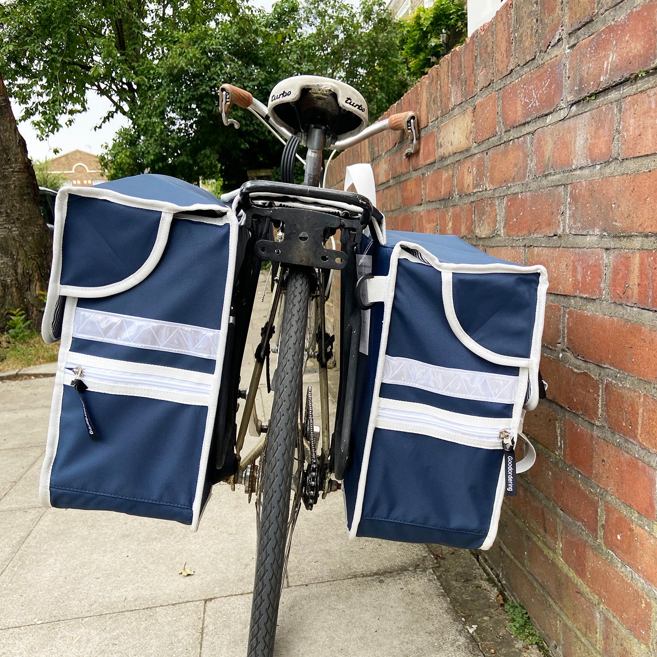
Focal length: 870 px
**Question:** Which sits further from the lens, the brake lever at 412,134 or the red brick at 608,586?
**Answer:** The brake lever

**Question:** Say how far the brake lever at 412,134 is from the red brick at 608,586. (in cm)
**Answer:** 92.1 cm

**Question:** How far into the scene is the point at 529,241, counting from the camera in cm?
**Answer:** 123.7 cm

